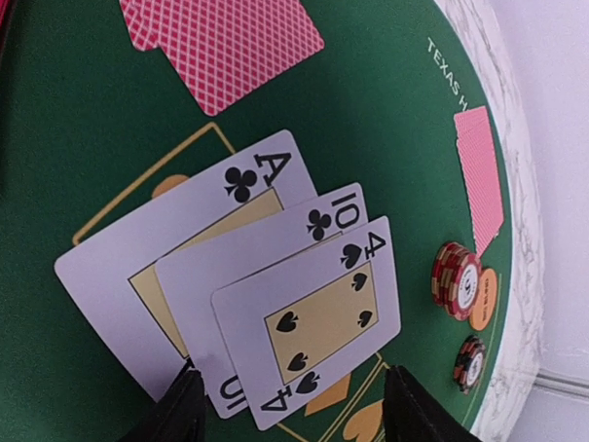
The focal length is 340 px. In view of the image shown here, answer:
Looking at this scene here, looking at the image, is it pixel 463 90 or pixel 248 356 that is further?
pixel 463 90

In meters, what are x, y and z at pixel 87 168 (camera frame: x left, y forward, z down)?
(0.056, 0.078, -0.014)

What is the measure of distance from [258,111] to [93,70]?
55 millimetres

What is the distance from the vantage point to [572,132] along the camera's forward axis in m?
0.298

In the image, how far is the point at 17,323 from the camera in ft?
0.215

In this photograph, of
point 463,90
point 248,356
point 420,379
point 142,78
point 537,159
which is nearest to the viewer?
point 142,78

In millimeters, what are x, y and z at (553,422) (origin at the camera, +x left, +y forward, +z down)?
(-504, 434, 392)

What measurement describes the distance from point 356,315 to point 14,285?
128 millimetres

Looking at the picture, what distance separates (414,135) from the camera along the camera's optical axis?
163 millimetres

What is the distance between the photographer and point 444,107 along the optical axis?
18.5 centimetres

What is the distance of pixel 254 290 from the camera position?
110mm

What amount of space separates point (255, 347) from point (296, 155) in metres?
0.069

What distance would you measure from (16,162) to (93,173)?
0.023 meters

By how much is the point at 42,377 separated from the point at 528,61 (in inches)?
18.56

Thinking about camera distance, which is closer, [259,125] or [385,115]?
[259,125]

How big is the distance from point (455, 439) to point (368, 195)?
0.342 ft

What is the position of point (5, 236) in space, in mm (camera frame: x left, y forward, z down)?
(75, 64, 4)

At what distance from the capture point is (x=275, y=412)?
0.382 ft

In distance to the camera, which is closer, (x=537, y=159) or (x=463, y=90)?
(x=463, y=90)

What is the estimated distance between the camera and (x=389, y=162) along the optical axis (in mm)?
151

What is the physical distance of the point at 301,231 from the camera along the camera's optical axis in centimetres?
12.1

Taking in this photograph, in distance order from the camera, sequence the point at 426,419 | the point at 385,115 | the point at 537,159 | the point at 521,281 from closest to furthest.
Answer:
1. the point at 426,419
2. the point at 385,115
3. the point at 521,281
4. the point at 537,159

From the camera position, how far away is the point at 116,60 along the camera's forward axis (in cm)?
8.0
